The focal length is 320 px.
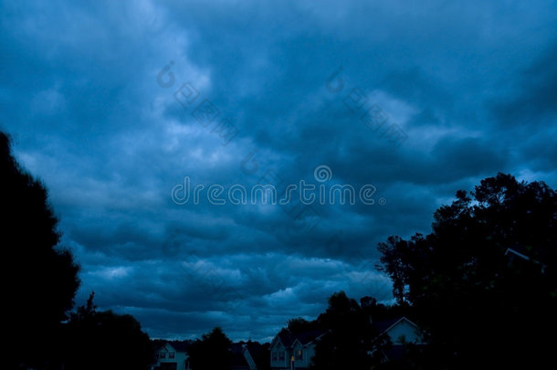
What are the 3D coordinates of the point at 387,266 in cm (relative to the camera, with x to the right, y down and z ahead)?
(2372, 1766, 7038)

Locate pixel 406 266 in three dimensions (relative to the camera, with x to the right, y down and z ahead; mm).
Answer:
(27068, 17147, 68312)

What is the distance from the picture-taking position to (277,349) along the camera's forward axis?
2717 inches

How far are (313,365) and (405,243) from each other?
54677mm

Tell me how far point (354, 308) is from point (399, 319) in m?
33.5

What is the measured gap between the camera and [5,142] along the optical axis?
59.8ft

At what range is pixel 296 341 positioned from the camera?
62.0 metres

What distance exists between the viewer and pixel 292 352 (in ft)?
209

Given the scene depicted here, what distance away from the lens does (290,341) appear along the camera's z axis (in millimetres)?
65625

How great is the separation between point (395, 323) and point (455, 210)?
24.0 metres

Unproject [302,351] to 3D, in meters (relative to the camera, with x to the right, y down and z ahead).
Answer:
(4.47, 30.70, 59.81)

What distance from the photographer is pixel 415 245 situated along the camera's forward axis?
6631cm

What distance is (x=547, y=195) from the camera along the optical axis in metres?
49.4

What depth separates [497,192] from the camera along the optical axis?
2133 inches

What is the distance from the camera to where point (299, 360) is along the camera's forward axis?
60469 mm

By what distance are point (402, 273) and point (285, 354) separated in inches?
1154

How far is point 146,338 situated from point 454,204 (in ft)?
231
